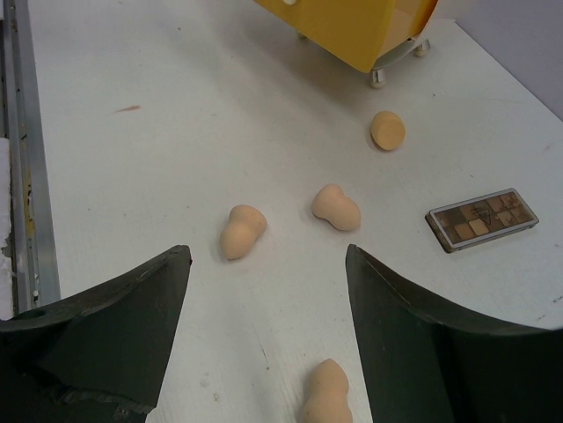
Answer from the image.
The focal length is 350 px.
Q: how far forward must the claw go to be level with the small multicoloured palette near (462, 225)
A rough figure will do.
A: The small multicoloured palette near (462, 225) is 6 in ahead.
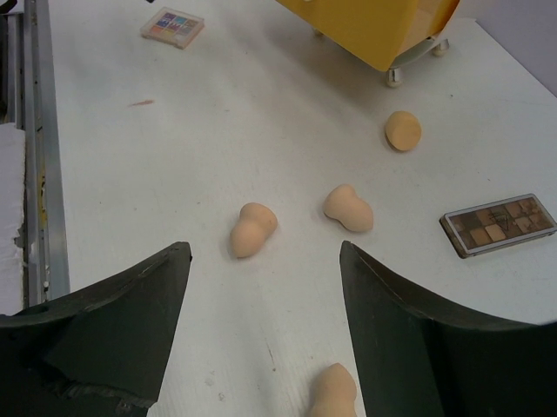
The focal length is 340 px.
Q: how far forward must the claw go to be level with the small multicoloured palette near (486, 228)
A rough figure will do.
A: The small multicoloured palette near (486, 228) is 6 in ahead.
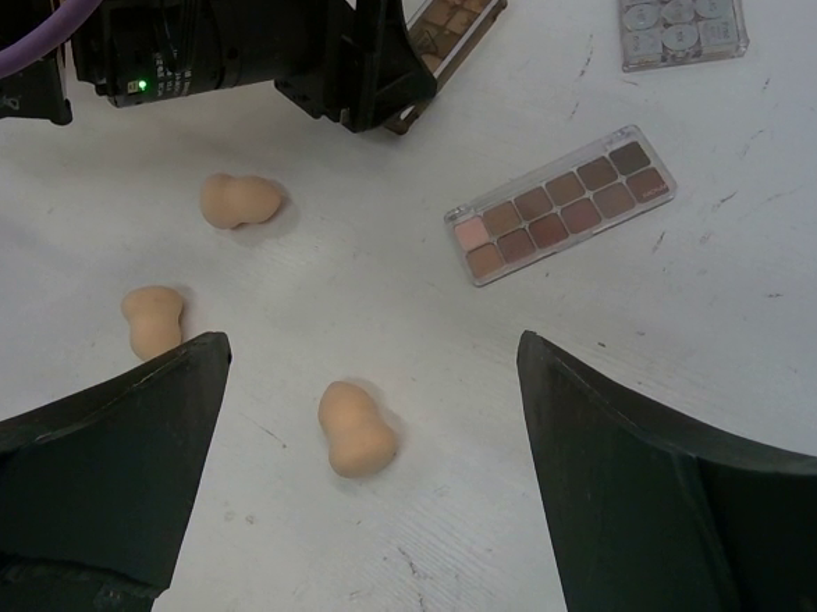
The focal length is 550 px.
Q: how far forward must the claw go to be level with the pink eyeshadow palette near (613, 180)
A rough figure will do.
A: The pink eyeshadow palette near (613, 180) is 7 in ahead.
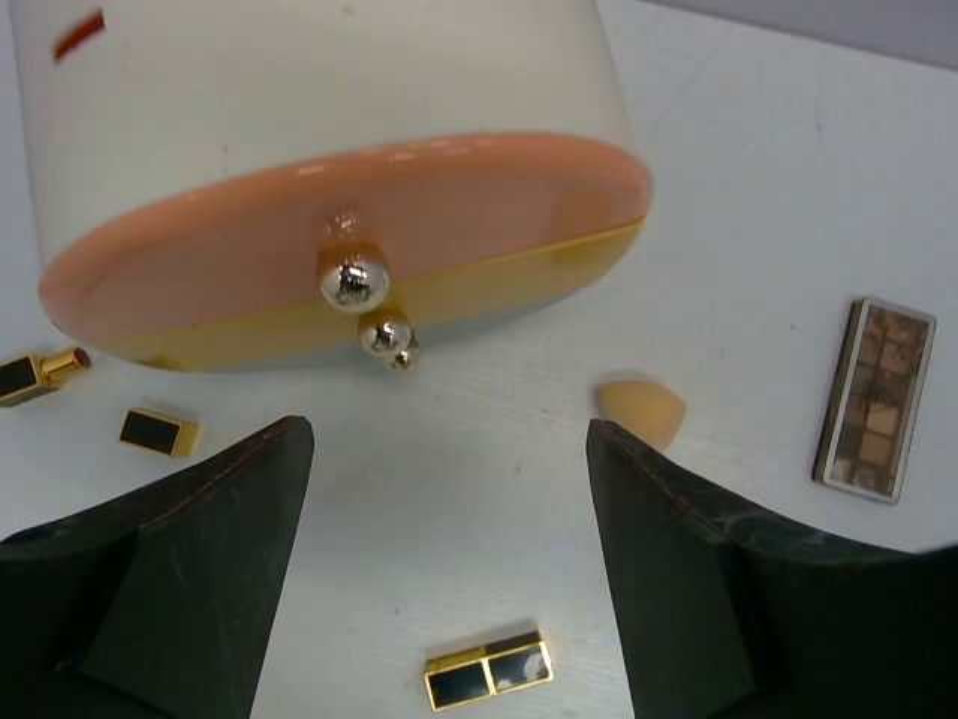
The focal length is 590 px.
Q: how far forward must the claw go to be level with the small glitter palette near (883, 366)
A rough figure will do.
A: The small glitter palette near (883, 366) is 6 in ahead.
